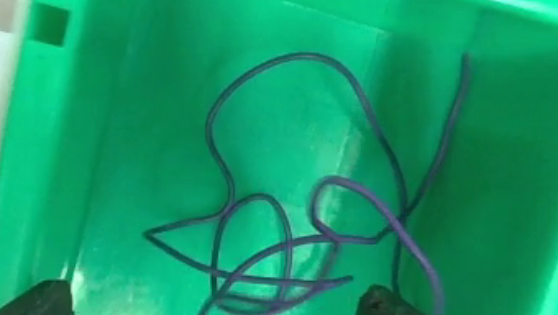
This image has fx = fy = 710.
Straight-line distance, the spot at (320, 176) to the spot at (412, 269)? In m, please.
0.039
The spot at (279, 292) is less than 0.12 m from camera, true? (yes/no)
No
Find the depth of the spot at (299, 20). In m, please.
0.210
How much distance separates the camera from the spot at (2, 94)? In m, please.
0.129
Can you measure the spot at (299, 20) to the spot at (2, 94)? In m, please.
0.102
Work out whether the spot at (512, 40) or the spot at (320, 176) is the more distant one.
spot at (320, 176)
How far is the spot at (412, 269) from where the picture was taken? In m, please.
0.209
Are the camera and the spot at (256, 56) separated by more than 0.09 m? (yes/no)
Yes
